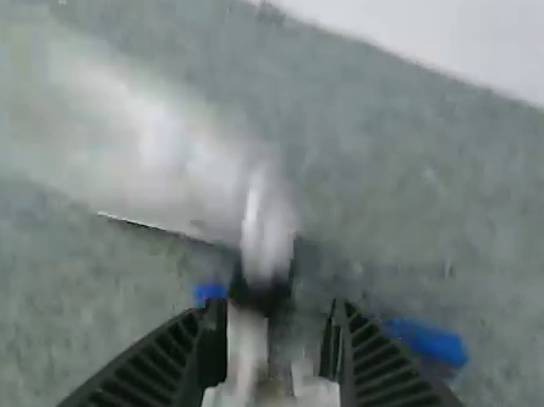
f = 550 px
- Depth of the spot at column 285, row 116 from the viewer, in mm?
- Looks like 400 mm.
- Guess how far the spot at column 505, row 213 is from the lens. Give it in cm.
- 33.2 cm or so.
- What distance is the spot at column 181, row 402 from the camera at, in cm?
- Depth: 9.7 cm.
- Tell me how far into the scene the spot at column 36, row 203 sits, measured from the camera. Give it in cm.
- That's 35.1 cm.
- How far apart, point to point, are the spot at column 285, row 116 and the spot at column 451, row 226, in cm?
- They're about 14.4 cm apart.
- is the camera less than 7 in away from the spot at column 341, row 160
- No
